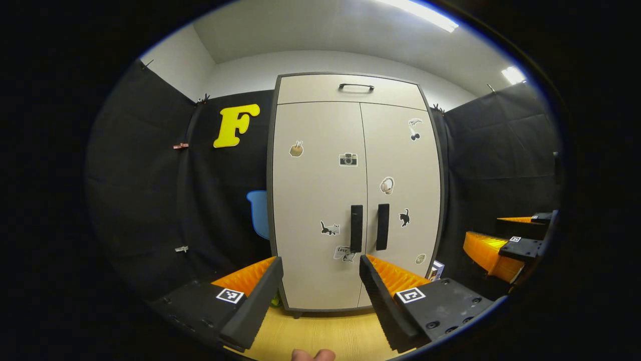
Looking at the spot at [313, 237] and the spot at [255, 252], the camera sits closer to the spot at [313, 237].
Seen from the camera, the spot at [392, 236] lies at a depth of 421 mm.
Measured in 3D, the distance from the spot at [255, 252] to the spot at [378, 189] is 814 mm.
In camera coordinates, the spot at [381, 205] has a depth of 389 mm.
